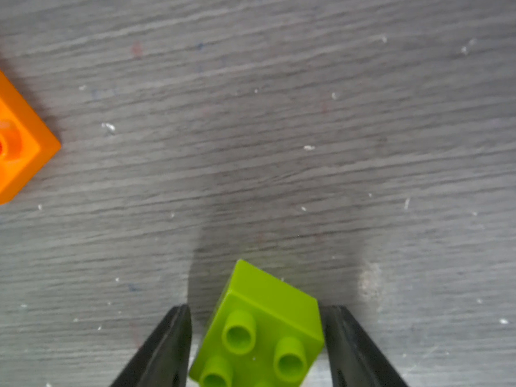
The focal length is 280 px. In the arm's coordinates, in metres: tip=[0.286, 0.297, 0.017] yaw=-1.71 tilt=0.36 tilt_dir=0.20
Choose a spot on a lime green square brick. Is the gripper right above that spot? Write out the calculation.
Lime green square brick: pixel (259, 341)
Where the gripper would land: (268, 318)
Offset right in the image ≈ -0.001 m
Offset up in the image ≈ 0.002 m
Image right, in the arm's axes = (cos(yaw), sin(yaw)) = (cos(-1.71), sin(-1.71)) = (-0.139, -0.990)
Image up, in the arm's axes = (-sin(yaw), cos(yaw)) = (0.990, -0.139)
Move = offset right · image right + offset up · image up = -0.001 · (-0.139, -0.990) + 0.002 · (0.990, -0.139) = (0.002, 0.001) m
New position = tip + move = (0.286, 0.297) + (0.002, 0.001) = (0.288, 0.298) m
Length of the move = √(0.002² + 0.001²) = 0.002 m
Lined up (within 0.02 m)? 0.002 < 0.02, so yes
